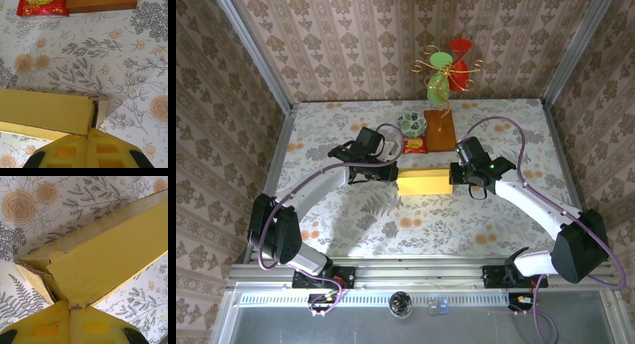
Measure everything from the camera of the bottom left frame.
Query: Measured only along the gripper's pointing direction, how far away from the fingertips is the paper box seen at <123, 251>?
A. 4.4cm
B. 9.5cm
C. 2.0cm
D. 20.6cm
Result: C
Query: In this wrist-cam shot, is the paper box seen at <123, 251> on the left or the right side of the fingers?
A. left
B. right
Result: B
